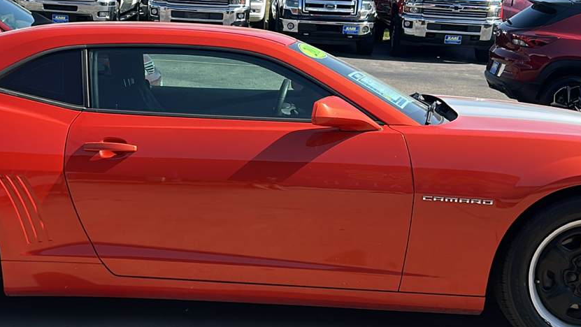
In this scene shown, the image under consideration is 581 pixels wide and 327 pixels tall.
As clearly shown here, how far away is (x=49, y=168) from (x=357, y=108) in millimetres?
1426

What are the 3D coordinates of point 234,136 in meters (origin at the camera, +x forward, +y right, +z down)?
(3.77, -0.26, -0.12)

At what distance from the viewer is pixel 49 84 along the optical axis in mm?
3852

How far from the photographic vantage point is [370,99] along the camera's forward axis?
12.8ft

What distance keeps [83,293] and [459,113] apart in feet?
6.80

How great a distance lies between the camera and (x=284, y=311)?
4405 millimetres

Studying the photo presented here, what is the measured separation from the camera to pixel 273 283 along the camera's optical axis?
3843mm

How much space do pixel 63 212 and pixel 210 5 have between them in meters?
13.8

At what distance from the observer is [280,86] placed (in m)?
3.92

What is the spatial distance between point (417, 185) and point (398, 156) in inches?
6.0

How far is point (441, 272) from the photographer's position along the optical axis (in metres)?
3.87

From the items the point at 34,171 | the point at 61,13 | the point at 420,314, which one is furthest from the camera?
the point at 61,13

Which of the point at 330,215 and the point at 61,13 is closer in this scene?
the point at 330,215

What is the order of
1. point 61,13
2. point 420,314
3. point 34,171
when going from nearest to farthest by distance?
point 34,171, point 420,314, point 61,13

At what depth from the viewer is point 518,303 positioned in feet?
12.8

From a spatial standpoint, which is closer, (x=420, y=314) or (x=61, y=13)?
(x=420, y=314)

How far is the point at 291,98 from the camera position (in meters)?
3.91

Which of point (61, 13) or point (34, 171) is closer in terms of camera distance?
point (34, 171)

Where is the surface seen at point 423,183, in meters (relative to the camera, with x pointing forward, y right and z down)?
(3.77, 0.59, 0.09)

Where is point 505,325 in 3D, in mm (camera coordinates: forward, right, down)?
(4391, 1095, 826)

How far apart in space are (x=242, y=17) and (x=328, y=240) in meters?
14.1

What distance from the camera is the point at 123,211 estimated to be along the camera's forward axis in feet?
12.2

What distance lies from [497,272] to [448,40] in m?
14.1
